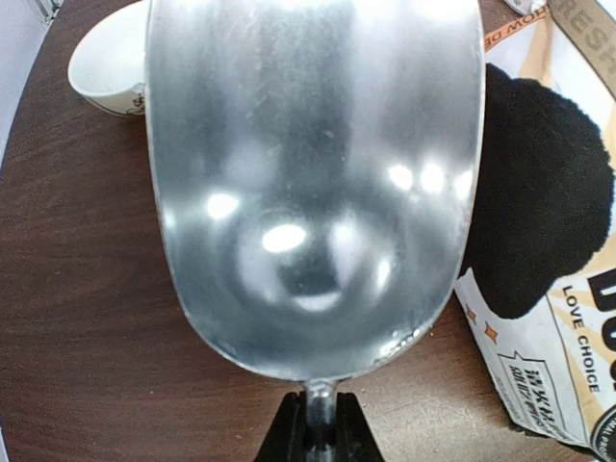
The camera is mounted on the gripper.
From the viewpoint of this photo, the surface at <75, 14> is 28.3 centimeters away.
From the lens, the surface at <177, 157> is about 8.6 centimeters away.
The z-distance from the camera to the surface at <285, 271> is 9.4 centimeters.
From the viewpoint of this photo, the surface at <389, 232> is 9.4 centimeters away.
